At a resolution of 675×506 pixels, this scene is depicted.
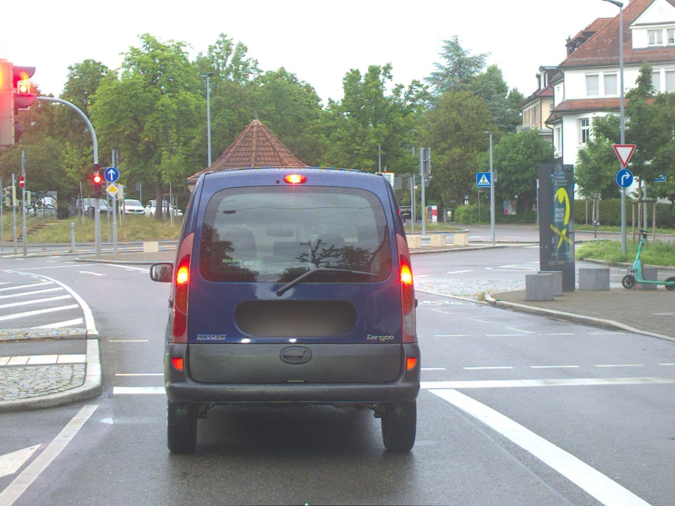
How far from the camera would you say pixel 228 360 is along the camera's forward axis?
8735 millimetres

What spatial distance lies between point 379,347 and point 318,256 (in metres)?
0.66

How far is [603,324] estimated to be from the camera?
67.8 feet

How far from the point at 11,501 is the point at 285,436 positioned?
2.38 metres

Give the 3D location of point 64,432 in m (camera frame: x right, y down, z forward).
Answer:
(-1.95, 1.27, 10.31)

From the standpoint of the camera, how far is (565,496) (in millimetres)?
8095

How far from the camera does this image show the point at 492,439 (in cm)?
1017

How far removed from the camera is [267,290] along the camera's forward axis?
877cm

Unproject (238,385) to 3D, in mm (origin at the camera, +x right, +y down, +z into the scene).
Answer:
(-599, 798, 8754)

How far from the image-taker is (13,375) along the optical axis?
522 inches

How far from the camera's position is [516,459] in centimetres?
943

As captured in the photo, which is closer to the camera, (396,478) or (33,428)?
(396,478)

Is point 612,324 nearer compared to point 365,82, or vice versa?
point 612,324

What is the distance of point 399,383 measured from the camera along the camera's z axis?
8876 mm

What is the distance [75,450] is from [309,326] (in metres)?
2.00

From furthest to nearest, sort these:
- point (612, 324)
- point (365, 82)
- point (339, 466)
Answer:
point (365, 82) → point (612, 324) → point (339, 466)

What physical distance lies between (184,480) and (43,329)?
12.5 meters

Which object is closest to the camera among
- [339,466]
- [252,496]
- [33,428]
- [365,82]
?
[252,496]

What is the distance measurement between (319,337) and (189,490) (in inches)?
46.8

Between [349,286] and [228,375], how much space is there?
0.92m

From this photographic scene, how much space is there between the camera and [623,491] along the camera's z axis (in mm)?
8328

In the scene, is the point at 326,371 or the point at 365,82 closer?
the point at 326,371

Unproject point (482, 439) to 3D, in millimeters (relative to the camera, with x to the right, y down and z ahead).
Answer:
(1018, 1297, 10146)
